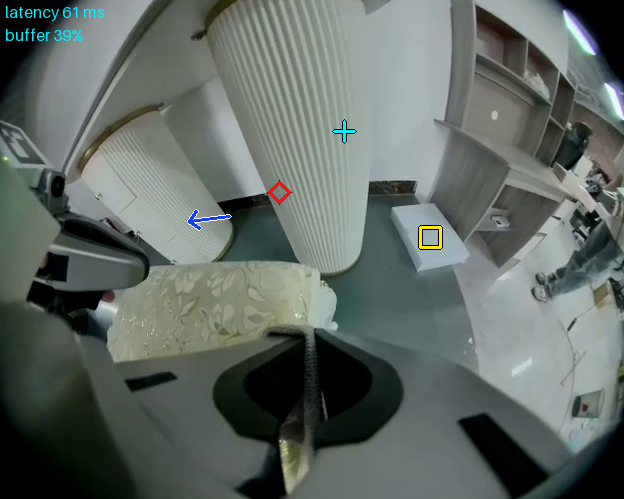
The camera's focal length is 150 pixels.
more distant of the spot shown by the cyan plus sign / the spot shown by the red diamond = spot shown by the red diamond
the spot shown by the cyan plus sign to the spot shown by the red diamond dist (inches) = 7.4
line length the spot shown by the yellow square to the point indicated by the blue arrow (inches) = 39.8
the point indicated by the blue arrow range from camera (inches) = 21.6
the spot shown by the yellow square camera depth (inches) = 21.6
